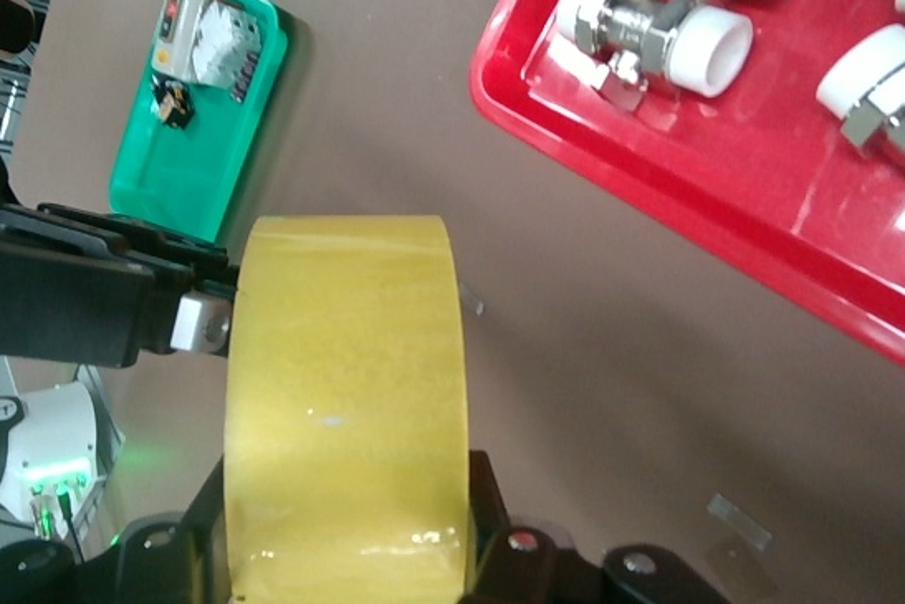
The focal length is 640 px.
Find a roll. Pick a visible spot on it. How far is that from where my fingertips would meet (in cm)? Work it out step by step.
Where the fingertips would meet: at (360, 485), depth ≈ 16.4 cm
Roll: at (344, 389), depth ≈ 12.6 cm
Ahead = object depth - fingertip depth = 12.6 - 16.4 = -3.8 cm
Right of the fingertips ≈ -0.1 cm
Down from the fingertips ≈ -3.3 cm
Straight-line distance = √(ahead² + right² + down²) = √((-3.8)² + (-0.1)² + (-3.3)²) = 5.0 cm
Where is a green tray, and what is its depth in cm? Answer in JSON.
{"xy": [176, 176], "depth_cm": 78.3}
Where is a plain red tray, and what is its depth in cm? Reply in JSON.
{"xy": [750, 171], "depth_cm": 33.6}
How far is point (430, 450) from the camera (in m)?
0.124
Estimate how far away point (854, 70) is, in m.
0.269
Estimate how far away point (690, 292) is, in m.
0.354
